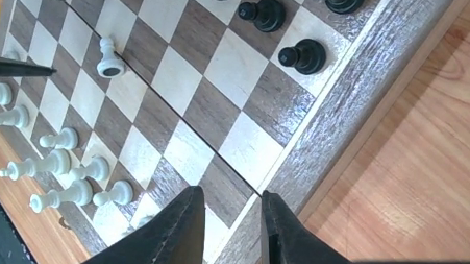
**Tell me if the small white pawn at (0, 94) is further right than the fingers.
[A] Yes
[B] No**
[B]

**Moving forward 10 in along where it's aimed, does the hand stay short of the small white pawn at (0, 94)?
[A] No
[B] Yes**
[A]

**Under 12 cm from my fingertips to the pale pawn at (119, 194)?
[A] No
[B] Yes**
[A]

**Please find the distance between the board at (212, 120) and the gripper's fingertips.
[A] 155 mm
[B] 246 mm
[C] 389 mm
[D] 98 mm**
[D]

